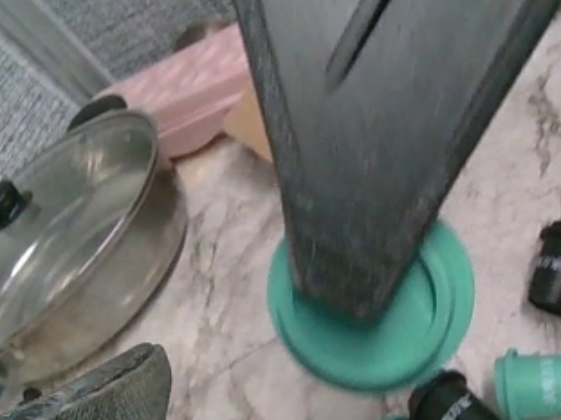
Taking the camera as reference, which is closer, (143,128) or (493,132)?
(493,132)

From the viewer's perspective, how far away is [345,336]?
128mm

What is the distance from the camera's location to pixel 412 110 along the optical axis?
97 mm

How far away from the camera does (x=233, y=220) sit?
60.2cm

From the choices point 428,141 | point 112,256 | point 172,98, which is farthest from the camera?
point 172,98

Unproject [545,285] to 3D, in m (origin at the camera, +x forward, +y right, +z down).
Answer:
(0.342, 0.134, 0.038)

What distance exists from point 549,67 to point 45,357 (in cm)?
43.0

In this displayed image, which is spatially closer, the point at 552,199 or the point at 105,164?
the point at 552,199

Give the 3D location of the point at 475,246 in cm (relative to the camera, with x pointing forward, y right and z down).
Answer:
(41.8, 11.8, 2.2)

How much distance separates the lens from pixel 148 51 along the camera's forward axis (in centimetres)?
86.0

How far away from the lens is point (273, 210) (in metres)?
0.58

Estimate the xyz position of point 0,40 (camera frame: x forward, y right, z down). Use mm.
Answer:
(840, -304, -184)

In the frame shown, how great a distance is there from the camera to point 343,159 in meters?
0.10

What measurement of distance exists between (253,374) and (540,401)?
0.698ft

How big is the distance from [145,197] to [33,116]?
13.74 inches

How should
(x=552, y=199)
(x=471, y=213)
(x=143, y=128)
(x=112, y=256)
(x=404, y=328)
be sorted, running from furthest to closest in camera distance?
1. (x=143, y=128)
2. (x=112, y=256)
3. (x=471, y=213)
4. (x=552, y=199)
5. (x=404, y=328)

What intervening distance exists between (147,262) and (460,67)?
0.49 metres

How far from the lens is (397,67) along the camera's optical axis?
0.315ft

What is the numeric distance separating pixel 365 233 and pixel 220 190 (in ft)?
1.80

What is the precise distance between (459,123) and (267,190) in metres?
0.51

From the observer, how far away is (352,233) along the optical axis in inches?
4.17

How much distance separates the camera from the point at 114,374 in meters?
0.13

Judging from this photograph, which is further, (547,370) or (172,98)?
(172,98)
